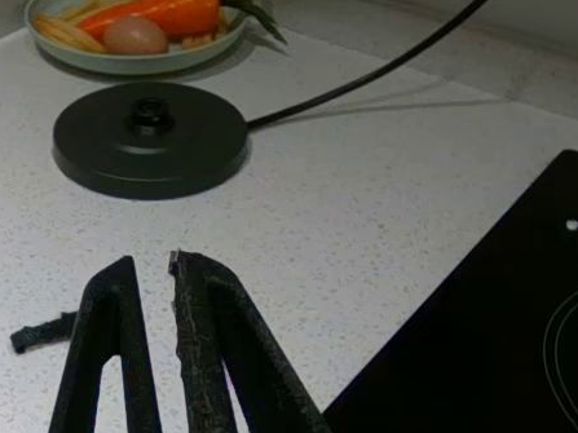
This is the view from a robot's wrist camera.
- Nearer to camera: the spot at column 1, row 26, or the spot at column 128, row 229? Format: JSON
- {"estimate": "spot at column 128, row 229"}
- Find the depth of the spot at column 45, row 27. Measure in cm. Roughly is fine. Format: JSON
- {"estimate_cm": 72}
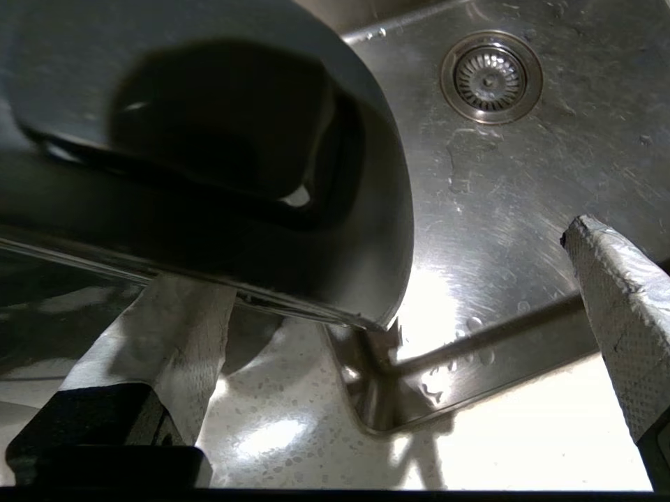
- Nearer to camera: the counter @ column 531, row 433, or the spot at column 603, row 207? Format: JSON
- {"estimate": "counter @ column 531, row 433"}
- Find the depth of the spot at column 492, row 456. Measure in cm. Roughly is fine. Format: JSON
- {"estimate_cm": 23}
